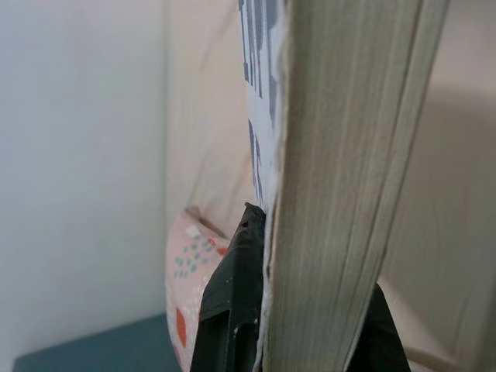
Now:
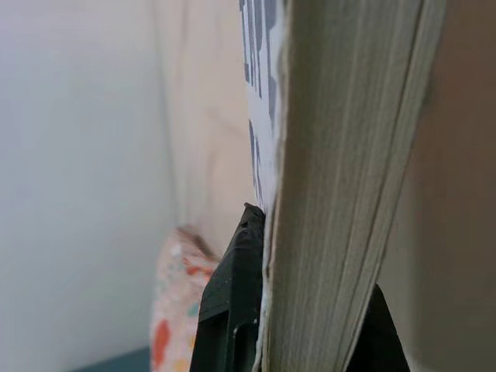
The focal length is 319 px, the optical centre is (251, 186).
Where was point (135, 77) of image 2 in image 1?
[136, 39]
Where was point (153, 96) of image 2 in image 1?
[153, 62]
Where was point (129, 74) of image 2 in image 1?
[130, 34]
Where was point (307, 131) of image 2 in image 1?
moved
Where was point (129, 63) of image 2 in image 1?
[131, 22]
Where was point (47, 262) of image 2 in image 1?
[20, 221]
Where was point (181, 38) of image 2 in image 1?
[217, 15]
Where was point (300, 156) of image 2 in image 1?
moved
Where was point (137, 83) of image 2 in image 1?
[138, 45]
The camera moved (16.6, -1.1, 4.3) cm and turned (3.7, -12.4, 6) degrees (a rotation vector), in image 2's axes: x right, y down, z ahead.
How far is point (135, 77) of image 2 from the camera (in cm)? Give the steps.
In image 1: (136, 39)
Lens distortion: small
Corrected for the turn = (136, 39) rotated by (-3.7, 12.4, -6) degrees = (199, 79)
Disparity in x = 199 - 135 = 64 px
Pixels from centre = 199 - 251 = -52 px
Depth = (focal length × move right - pixels from centre × move ahead) / disparity = (319 × 16.6 - (-52) × 4.3) / 64 = (5295.4 - (-223.6)) / 64 = 5519 / 64 = 86.2 cm
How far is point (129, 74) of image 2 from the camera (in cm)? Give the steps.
In image 1: (130, 34)
Lens distortion: small
Corrected for the turn = (130, 34) rotated by (-3.7, 12.4, -6) degrees = (193, 75)
Disparity in x = 193 - 129 = 64 px
Pixels from centre = 193 - 251 = -58 px
Depth = (focal length × move right - pixels from centre × move ahead) / disparity = (319 × 16.6 - (-58) × 4.3) / 64 = (5295.4 - (-249.4)) / 64 = 5544.8 / 64 = 86.6 cm
